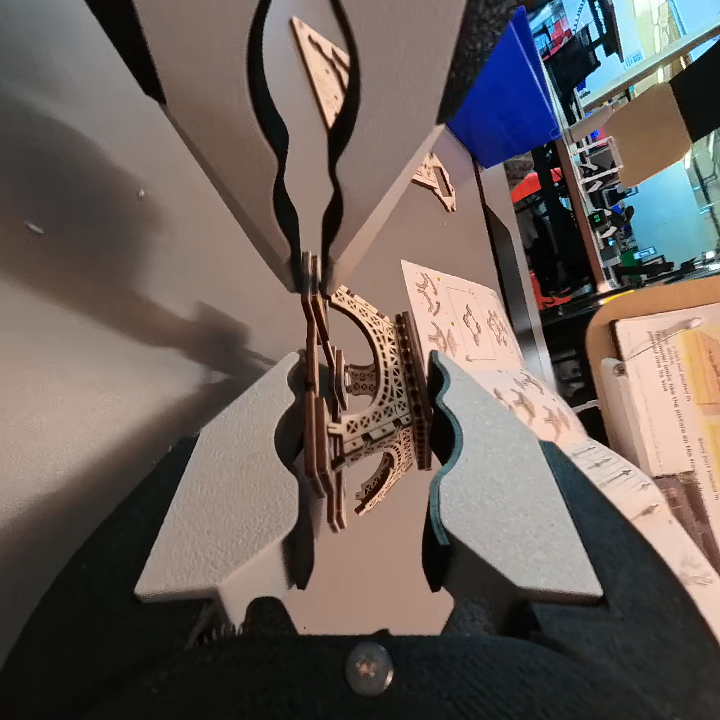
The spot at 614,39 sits 4127 mm from the camera.
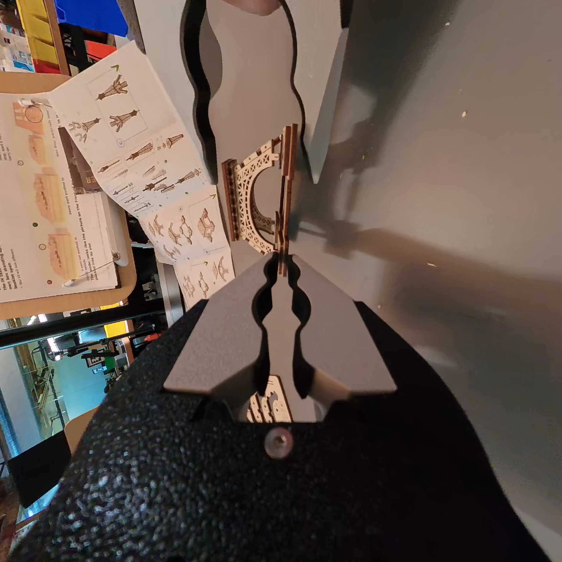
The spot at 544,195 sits 96 mm from the camera.
